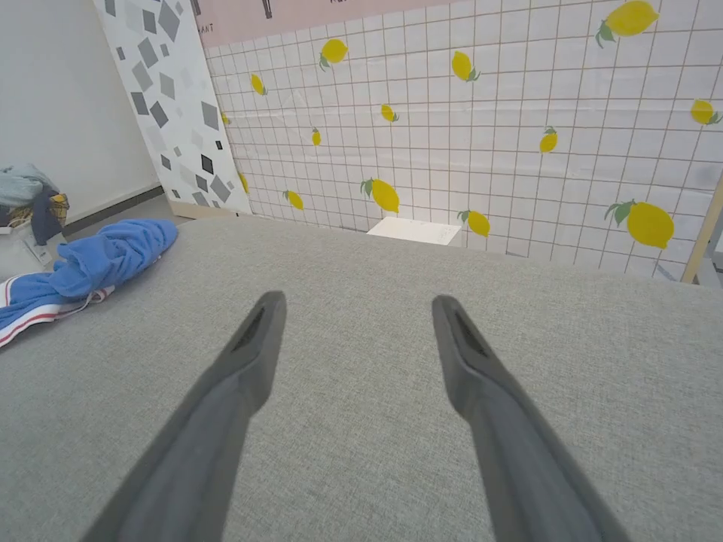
<question>For my depth test, please say which of the point at <653, 290> and the point at <706, 41> is the farther object.</question>
<answer>The point at <706, 41>.</answer>
<question>depth check: the point at <663, 166> vs the point at <425, 105>, which is farther</question>
<answer>The point at <425, 105>.</answer>
<question>Depth estimate for the point at <627, 35>, please. Use millimetres.</question>
<answer>617 millimetres.</answer>
<question>how far between the point at <425, 105> and the point at <663, 166>
Use millimetres.</question>
<answer>474 millimetres.</answer>
<question>What distance is there between the point at <627, 35> and the point at <653, 290>? Use millimetres.</question>
<answer>532 millimetres.</answer>
<question>Please report the distance between the lens and the point at <93, 339>. Use millimetres.</question>
<answer>358 millimetres.</answer>
<question>Compute the depth of the point at <262, 65> in camera coordinates. Use millimetres.</question>
<answer>1011 millimetres.</answer>
